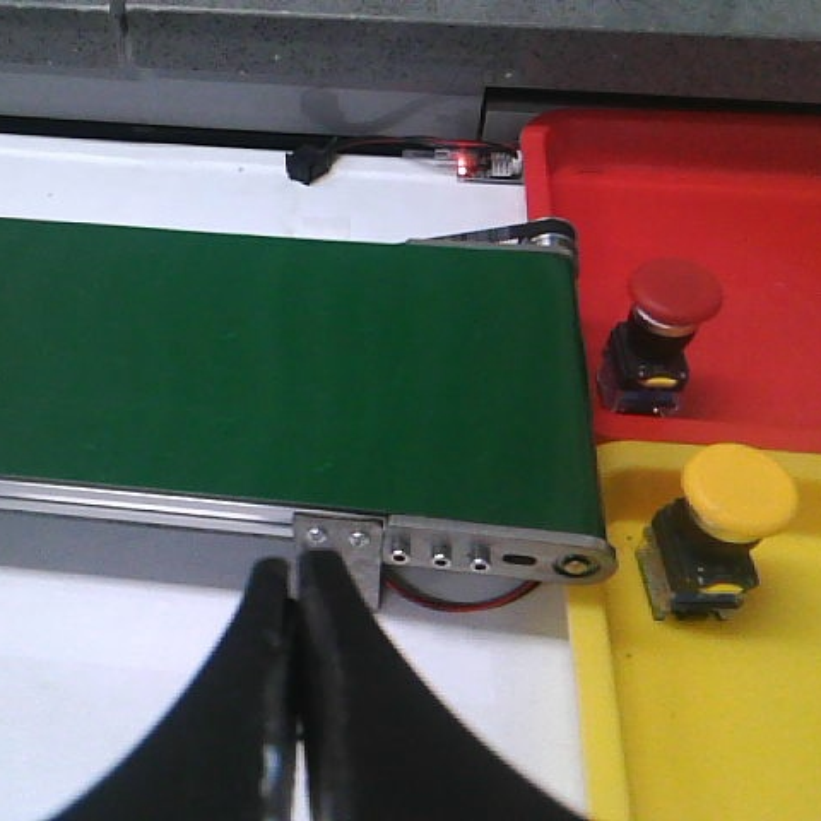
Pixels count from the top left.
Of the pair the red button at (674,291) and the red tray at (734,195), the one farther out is the red tray.
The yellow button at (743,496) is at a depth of 11.3 in.
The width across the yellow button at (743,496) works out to 1.4 in.
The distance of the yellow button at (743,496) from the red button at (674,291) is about 4.0 in.
